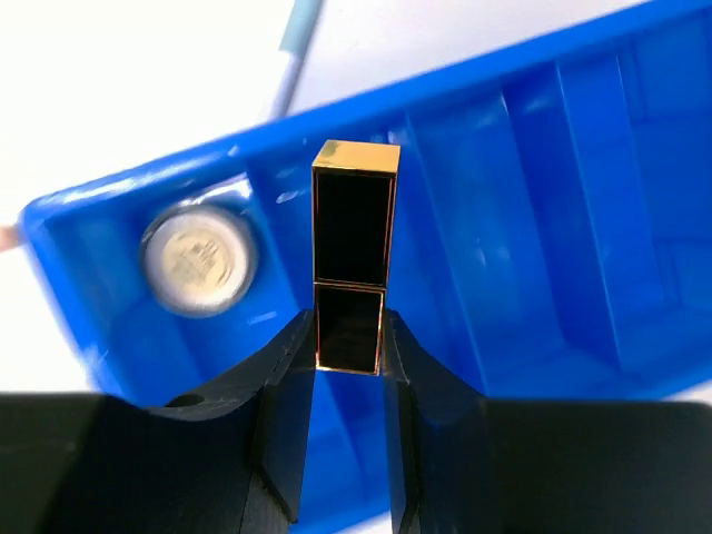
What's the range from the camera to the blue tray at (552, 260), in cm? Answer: 29.5 centimetres
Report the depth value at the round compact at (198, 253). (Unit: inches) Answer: 9.3 inches
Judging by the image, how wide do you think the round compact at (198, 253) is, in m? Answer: 0.059 metres
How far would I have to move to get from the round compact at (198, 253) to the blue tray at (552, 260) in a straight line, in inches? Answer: 8.8 inches
